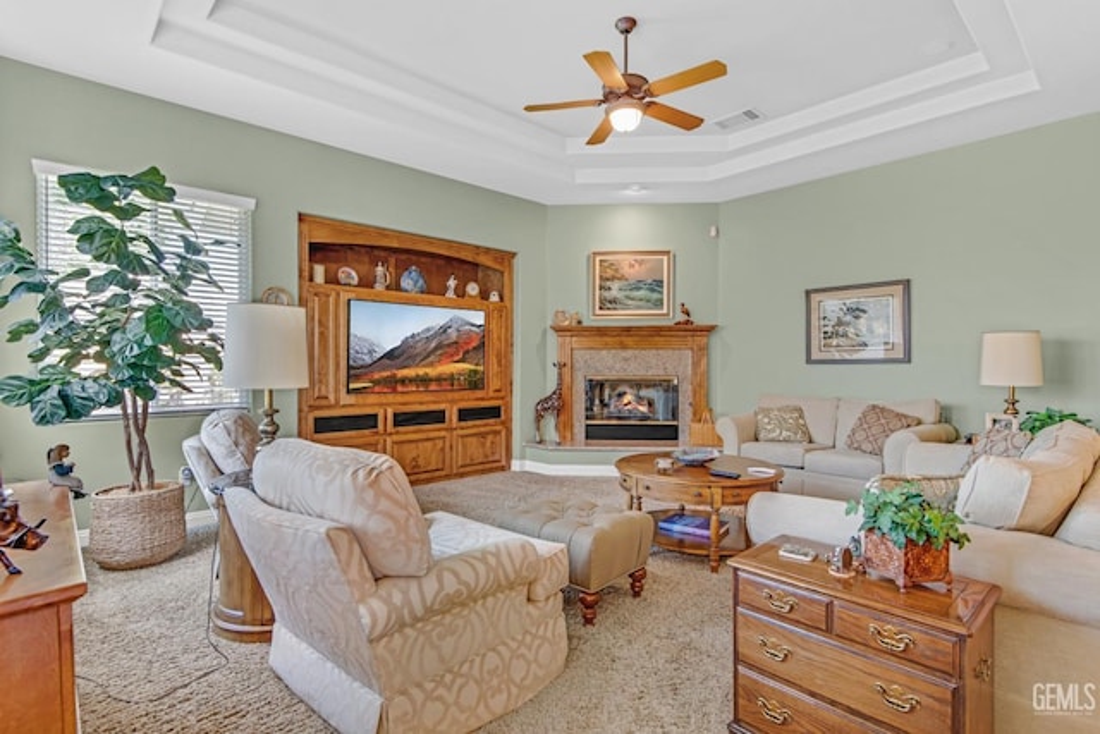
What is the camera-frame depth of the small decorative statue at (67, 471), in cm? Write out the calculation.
Edge pixels: (55, 445), (75, 499)
Actual size parallel to the image plane: about 28.8 cm
Size in pixels = sqrt((75 - 55)^2 + (499 - 445)^2) = 58 px
Focal length: about 580 px
Depth = focal length * actual size / size in pixels = 580 * 28.8 / 58 = 288.0 cm
